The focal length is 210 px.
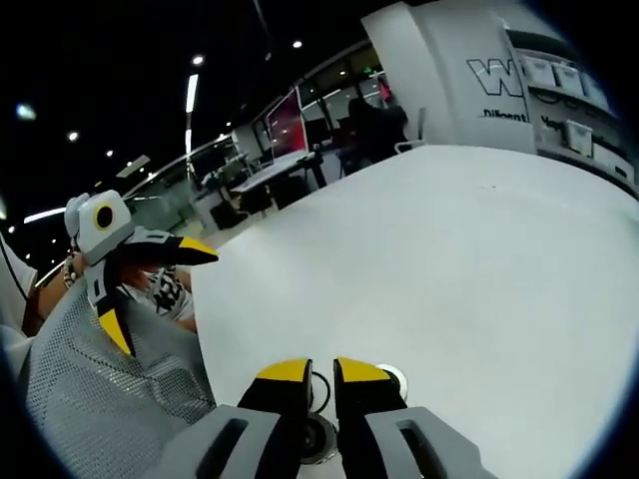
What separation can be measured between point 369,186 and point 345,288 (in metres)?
0.39

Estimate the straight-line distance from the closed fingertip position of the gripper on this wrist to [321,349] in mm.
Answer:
62

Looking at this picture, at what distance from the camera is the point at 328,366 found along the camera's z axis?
0.16m

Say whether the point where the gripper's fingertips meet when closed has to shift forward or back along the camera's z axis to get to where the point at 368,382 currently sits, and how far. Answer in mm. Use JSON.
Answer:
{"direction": "back", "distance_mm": 47}

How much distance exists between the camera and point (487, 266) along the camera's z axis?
18.7cm

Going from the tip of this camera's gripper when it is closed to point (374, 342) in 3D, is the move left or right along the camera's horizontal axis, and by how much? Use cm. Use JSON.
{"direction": "right", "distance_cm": 4.2}

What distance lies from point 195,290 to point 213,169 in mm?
3554

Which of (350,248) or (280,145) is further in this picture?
(280,145)

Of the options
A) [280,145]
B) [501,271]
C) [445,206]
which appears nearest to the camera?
[501,271]

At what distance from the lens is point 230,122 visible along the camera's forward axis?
12.923 ft

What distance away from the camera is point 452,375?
0.12m

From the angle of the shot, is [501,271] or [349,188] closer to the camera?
[501,271]

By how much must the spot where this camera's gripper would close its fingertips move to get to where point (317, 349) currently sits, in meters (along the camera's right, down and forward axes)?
(-0.009, 0.028, 0.058)

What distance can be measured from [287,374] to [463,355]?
0.14 metres

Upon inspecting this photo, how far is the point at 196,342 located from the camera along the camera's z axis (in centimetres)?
24.6

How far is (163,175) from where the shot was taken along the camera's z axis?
369.8cm

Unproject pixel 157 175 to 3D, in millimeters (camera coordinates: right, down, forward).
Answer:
(-3905, -1869, 3611)

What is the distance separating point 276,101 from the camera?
3.83 m

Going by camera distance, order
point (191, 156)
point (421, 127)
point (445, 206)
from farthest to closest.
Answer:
point (191, 156) > point (421, 127) > point (445, 206)

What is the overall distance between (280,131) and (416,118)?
73.78 inches

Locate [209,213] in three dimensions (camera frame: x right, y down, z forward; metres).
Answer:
(-2.008, -0.728, 3.324)

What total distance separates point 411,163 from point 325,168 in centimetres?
132.8

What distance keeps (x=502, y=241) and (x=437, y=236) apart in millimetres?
99

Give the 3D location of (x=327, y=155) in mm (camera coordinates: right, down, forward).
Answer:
(54, -940, 1854)

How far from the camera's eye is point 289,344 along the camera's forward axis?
0.20 meters

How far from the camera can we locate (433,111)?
158.4 centimetres

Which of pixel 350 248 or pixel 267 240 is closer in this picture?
pixel 350 248
